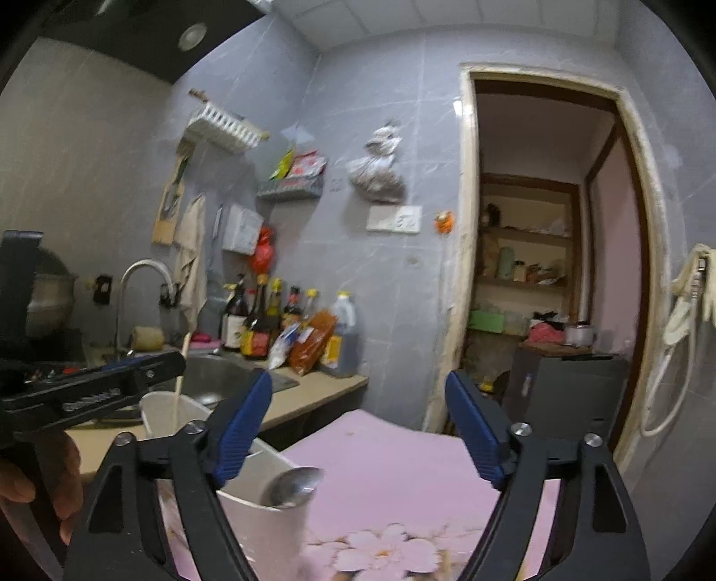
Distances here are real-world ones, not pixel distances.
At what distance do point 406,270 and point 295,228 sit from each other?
47.4cm

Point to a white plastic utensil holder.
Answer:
[264,496]

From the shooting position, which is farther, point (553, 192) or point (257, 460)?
point (553, 192)

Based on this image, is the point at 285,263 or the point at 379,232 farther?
the point at 285,263

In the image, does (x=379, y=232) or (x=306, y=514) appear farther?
(x=379, y=232)

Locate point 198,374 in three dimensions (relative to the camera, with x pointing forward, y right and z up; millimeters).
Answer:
(719, -476, -233)

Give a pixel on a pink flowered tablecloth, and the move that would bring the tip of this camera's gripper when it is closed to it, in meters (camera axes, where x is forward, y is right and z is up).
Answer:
[394, 474], offset (0.207, 0.056, -0.218)

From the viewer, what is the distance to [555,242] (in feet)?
5.483

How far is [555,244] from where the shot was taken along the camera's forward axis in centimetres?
167.7

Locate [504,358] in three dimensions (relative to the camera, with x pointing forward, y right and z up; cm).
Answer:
(180.0, 111.0, -44.5)

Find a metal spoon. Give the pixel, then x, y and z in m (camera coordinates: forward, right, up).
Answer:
[296,485], at (0.135, -0.036, -0.113)

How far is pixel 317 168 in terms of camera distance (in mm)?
935

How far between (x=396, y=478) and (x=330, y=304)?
2.167ft

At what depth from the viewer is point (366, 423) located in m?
0.491

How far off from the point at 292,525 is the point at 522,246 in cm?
220.8

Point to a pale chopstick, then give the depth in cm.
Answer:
(177, 395), 22.0 cm

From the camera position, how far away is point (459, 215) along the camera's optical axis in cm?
76.1

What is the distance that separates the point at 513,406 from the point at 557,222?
1442mm

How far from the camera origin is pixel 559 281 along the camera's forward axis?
5.350ft

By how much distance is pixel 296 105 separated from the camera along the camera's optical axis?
1061 millimetres

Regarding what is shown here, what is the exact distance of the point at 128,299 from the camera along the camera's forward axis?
0.604m
